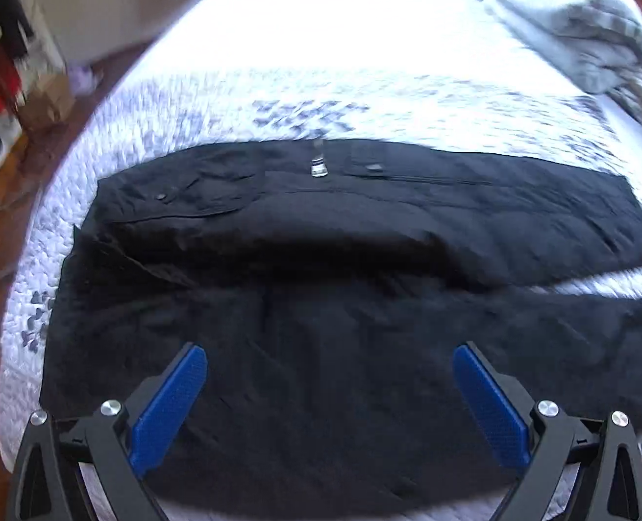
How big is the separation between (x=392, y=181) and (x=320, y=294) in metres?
0.160

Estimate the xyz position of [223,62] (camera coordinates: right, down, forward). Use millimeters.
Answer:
(-203, -406, 497)

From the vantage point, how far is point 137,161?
14.01 inches

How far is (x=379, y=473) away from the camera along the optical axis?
198 mm

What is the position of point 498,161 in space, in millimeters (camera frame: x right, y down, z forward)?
(245, -138, 350)

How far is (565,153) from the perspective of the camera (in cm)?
37.1

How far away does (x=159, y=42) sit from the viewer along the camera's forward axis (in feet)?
2.002

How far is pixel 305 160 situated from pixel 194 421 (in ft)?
0.969

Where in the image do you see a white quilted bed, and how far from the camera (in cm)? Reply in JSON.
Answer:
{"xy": [377, 88], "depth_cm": 43.7}

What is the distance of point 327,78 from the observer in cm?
45.5

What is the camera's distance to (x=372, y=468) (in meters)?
0.200

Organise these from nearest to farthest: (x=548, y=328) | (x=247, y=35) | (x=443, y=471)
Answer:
(x=443, y=471)
(x=548, y=328)
(x=247, y=35)

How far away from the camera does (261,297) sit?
25.3cm

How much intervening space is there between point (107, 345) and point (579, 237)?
567 mm

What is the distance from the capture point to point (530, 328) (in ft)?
0.812

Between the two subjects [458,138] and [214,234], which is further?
[458,138]

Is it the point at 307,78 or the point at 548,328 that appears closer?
the point at 548,328

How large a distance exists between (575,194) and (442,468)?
41.3 cm
